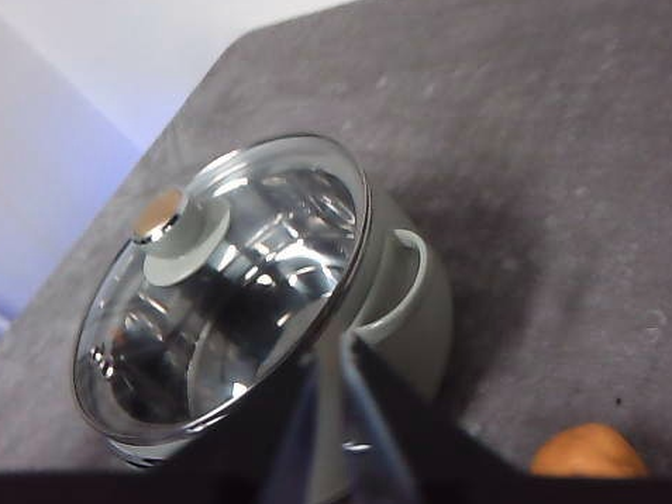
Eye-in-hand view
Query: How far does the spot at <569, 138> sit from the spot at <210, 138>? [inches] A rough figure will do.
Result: 21 inches
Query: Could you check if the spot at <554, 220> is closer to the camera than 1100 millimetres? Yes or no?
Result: Yes
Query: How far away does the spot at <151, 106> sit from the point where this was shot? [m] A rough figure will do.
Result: 1.46 metres
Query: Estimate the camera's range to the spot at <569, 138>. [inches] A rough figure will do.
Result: 20 inches
